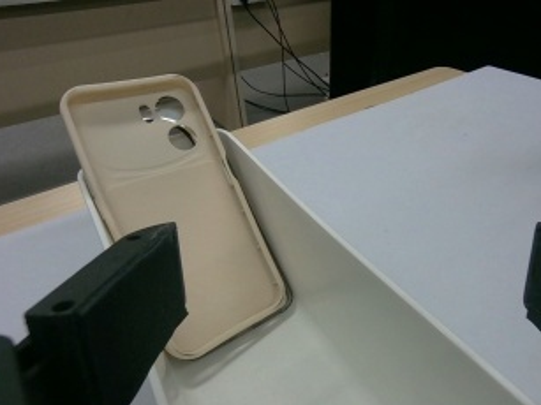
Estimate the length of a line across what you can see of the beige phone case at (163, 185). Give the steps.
Real span ≈ 17.3 cm
Edge pixels: (117, 82), (232, 337)
Span in pixels = √((232 − 117)² + (337 − 82)²) = 280 px
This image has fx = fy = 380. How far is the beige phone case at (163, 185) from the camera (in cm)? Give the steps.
Distance from the camera = focal length × real span / span in pixels = 380 × 17.3 / 280 = 23.5 cm
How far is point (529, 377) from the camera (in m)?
0.224
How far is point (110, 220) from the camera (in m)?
0.219
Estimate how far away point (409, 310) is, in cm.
14.8
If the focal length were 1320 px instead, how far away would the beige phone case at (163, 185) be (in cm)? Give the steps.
Distance from the camera = focal length × real span / span in pixels = 1320 × 17.3 / 280 = 81.6 cm
